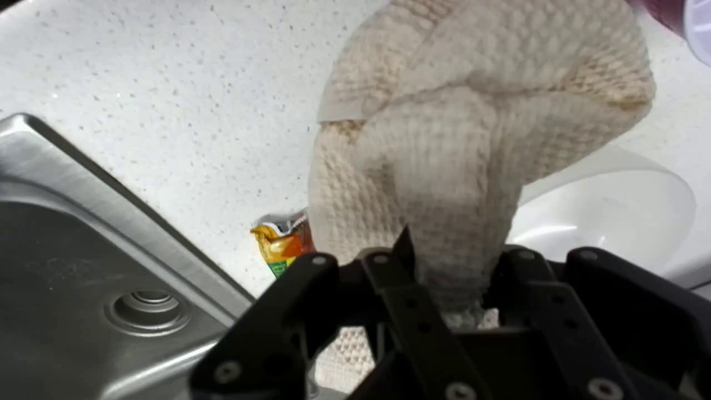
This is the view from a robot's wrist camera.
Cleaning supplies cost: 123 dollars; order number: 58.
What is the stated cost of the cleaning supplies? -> The stated cost of the cleaning supplies is 123 dollars.
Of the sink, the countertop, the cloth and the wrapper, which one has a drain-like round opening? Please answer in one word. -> Sink
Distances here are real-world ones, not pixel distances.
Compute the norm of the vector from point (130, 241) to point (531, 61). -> roughly 300 millimeters
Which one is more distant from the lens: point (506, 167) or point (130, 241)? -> point (130, 241)
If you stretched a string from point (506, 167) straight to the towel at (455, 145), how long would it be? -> roughly 18 millimeters
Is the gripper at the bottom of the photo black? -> Yes, the gripper is black.
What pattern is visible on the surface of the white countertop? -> Small scattered speckles
